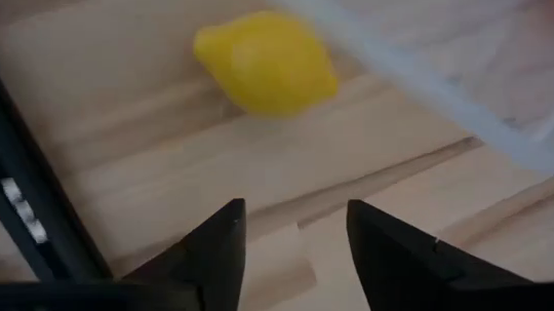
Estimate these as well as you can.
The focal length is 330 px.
the small round yellow plastic fruit @ x=262, y=53 left-right relation to gripper:
left
the small round yellow plastic fruit @ x=262, y=53 along-axis offset from the fingertips:
4.0 cm
the small round yellow plastic fruit @ x=262, y=53 vert. offset from the tool axis, wrist cam:
5.0 cm up
